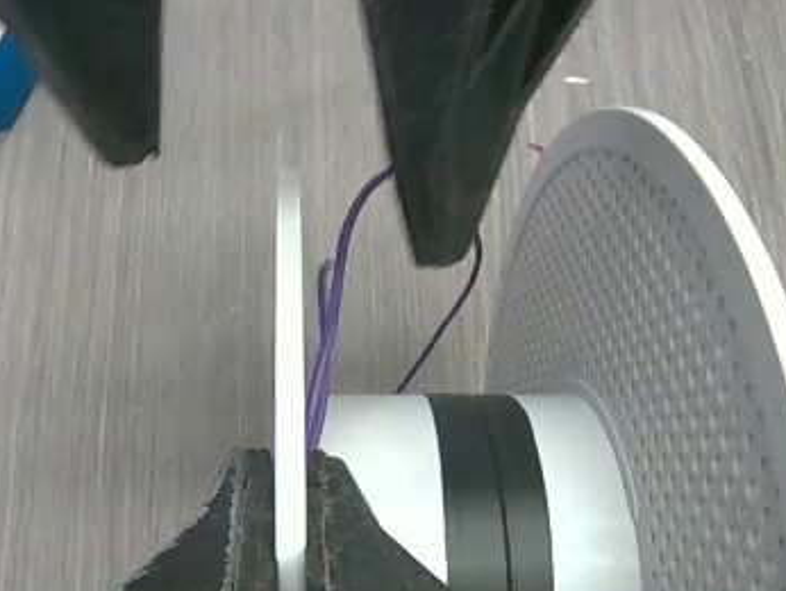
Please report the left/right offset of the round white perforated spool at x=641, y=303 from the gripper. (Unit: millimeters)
From here, 60 millimeters to the right.

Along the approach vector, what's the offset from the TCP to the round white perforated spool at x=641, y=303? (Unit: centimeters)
About 2.3 centimeters along the axis.

